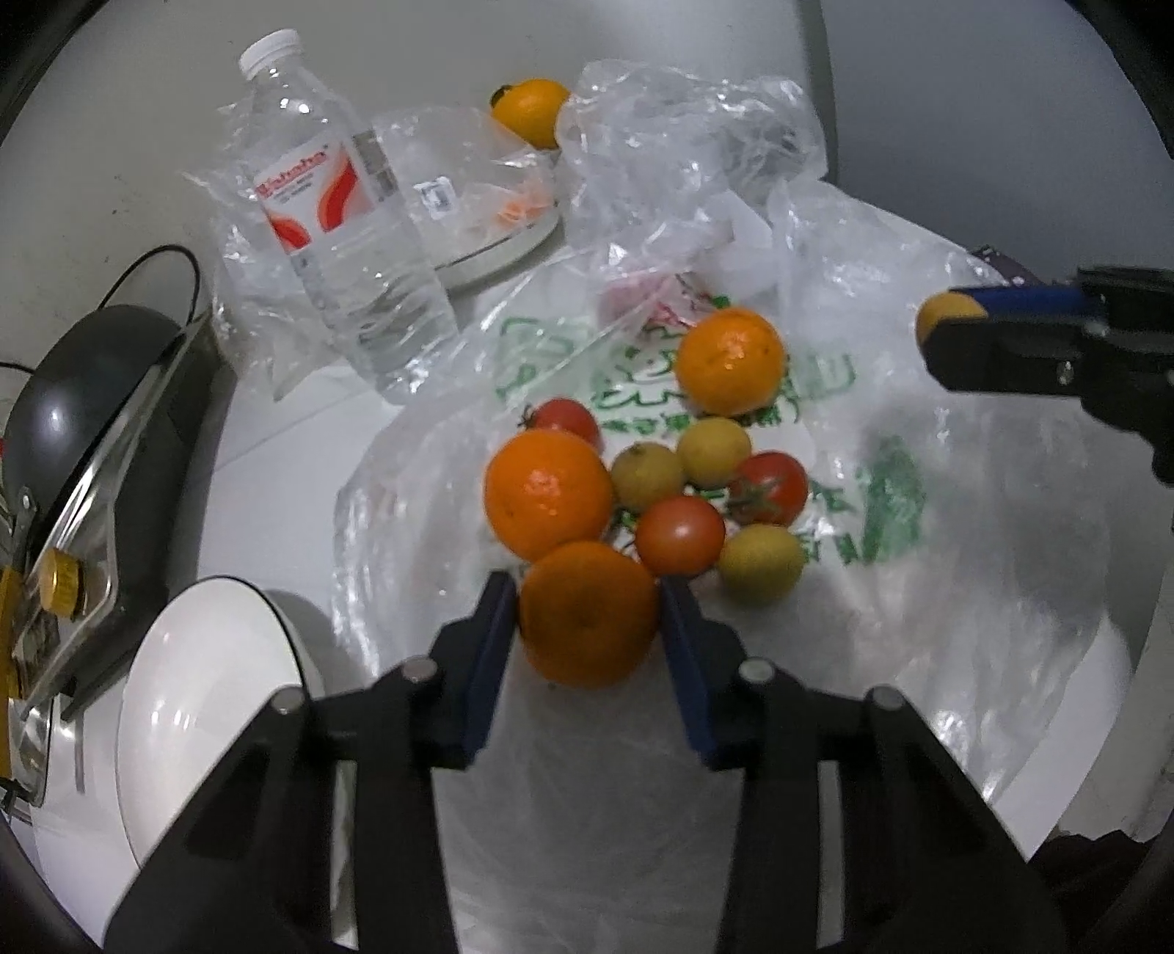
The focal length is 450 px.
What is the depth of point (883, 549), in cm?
12.8
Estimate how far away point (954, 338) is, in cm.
7.7
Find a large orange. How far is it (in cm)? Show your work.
Position in the image: (548, 485)
Edge pixels: (485, 511), (606, 469)
Span in the image = sqrt((606 - 485)^2 + (511 - 469)^2) = 128 px
Actual span ≈ 4.1 cm
Depth = focal length * actual span / span in the image = 450 * 4.1 / 128 = 14.4 cm
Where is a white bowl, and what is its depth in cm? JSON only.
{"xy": [221, 647], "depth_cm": 14.7}
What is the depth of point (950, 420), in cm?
14.3
